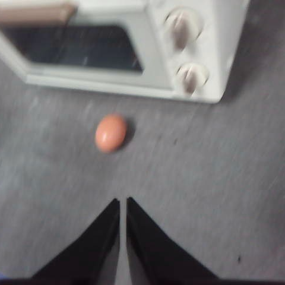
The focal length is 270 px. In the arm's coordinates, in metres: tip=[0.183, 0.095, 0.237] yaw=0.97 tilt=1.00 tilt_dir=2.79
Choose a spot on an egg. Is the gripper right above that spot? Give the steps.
Egg: pixel (110, 132)
Where the gripper would land: (193, 271)
Error right in the picture ≈ -0.083 m
Error up in the picture ≈ 0.175 m
Picture right, in the arm's axes = (cos(yaw), sin(yaw)) = (cos(0.97), sin(0.97)) = (0.565, 0.825)
Picture up, in the arm's axes = (-sin(yaw), cos(yaw)) = (-0.825, 0.565)
Move = error right × picture right + error up × picture up = -0.083 × (0.565, 0.825) + 0.175 × (-0.825, 0.565) = (-0.191, 0.030) m
Target = tip + move = (0.183, 0.095) + (-0.191, 0.030) = (-0.008, 0.125) m
Distance to move = √((-0.191)² + 0.030²) = 0.193 m
Lined up (within 0.02 m)? 0.193 ≥ 0.02, so no
